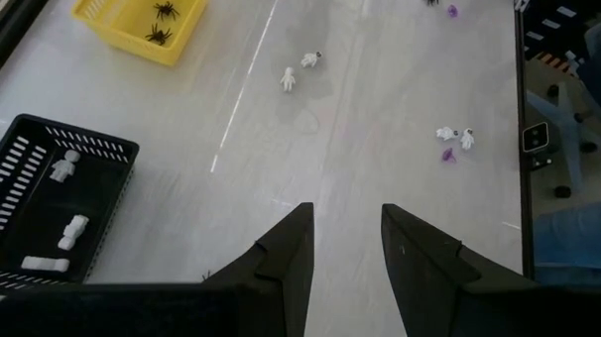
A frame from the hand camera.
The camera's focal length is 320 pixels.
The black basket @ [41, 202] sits 371 mm from the gripper's fingertips.
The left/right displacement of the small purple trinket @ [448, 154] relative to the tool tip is 185 mm to the right.
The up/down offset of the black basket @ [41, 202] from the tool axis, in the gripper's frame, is 97 mm down.
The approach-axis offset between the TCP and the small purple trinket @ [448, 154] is 368 mm.
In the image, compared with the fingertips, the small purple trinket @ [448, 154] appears higher.
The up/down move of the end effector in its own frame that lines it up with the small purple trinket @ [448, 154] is 101 mm down.
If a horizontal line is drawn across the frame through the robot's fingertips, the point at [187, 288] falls below it.
